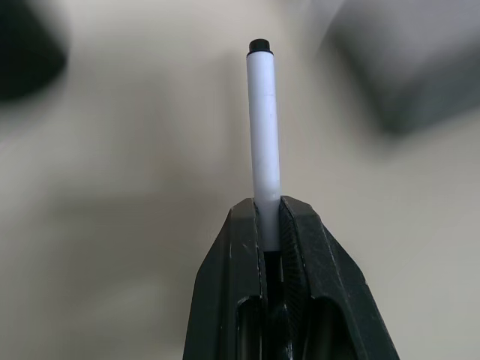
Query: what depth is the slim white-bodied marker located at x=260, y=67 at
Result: 9.1 centimeters
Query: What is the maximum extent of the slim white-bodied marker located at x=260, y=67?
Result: 6.5 centimeters
